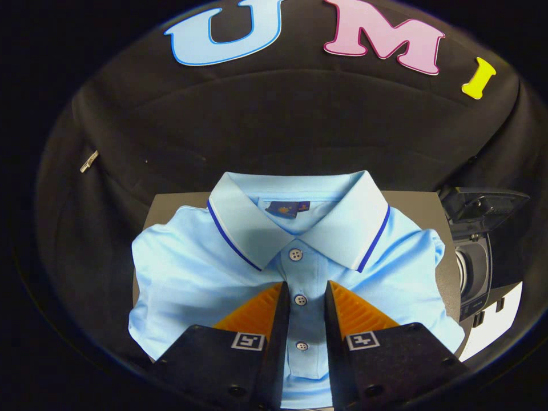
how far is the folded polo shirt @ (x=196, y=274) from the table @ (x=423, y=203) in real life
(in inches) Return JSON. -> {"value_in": 11.0}
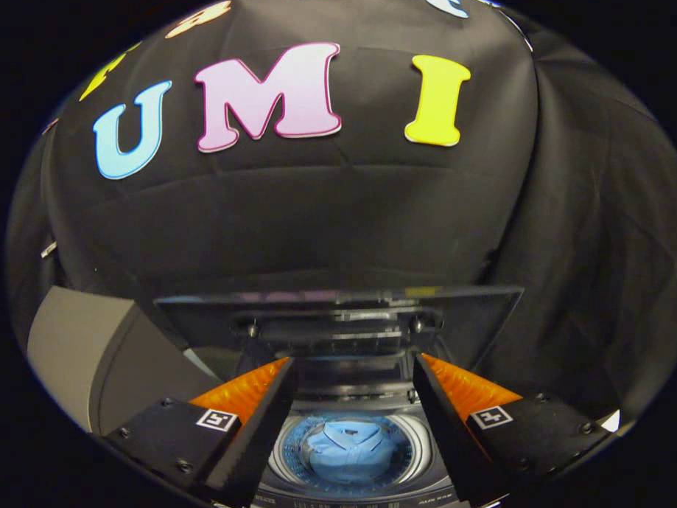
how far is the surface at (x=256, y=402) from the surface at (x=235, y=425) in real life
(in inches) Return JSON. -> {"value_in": 1.0}
